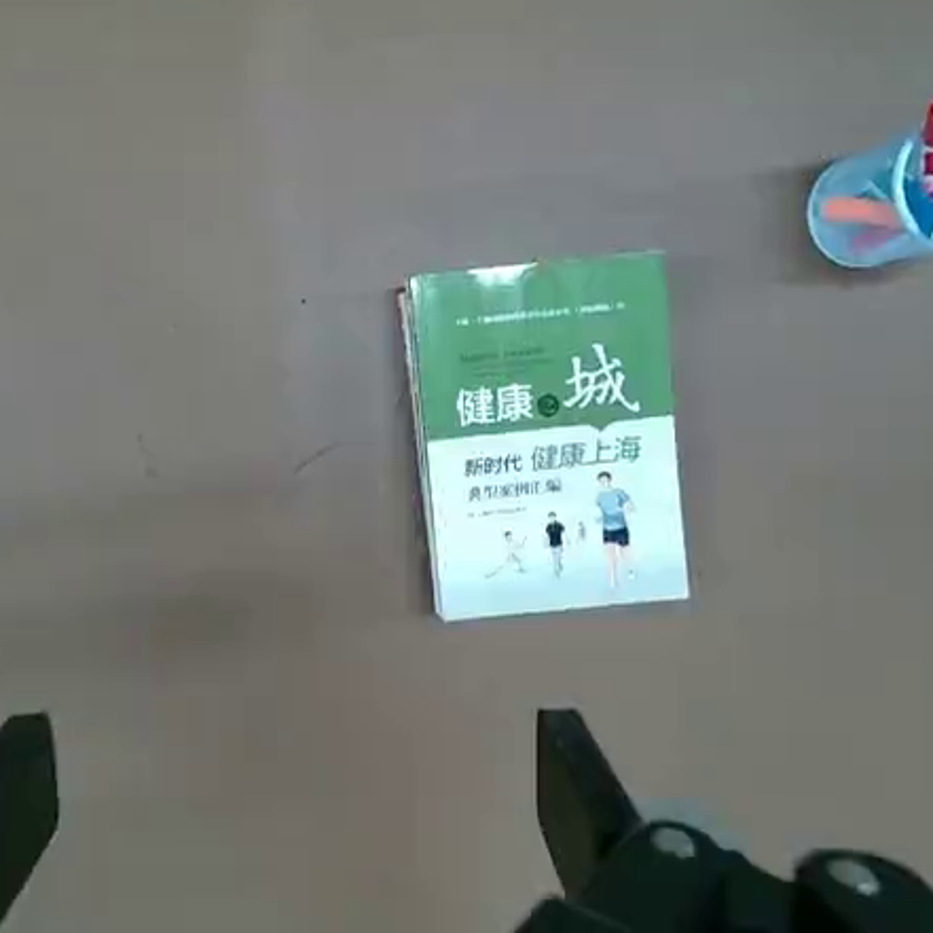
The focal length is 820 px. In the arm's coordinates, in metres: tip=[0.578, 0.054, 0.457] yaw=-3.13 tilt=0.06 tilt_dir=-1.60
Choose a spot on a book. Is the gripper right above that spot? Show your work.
Book: at (536, 360)
Where the gripper would land: (336, 470)
Gap right in the image ≈ 0.137 m
Gap up in the image ≈ 0.078 m
Image right, in the arm's axes = (cos(yaw), sin(yaw)) = (cos(-3.13), sin(-3.13)) = (-1.000, -0.012)
Image up, in the arm's axes = (-sin(yaw), cos(yaw)) = (0.012, -1.000)
Move = gap right · image right + gap up · image up = 0.137 · (-1.000, -0.012) + 0.078 · (0.012, -1.000) = (-0.136, -0.080) m
New position = tip + move = (0.578, 0.054) + (-0.136, -0.080) = (0.442, -0.026) m
Distance to move = √((-0.136)² + (-0.080)²) = 0.158 m
Lined up (within 0.02 m)? 0.158 ≥ 0.02, so no
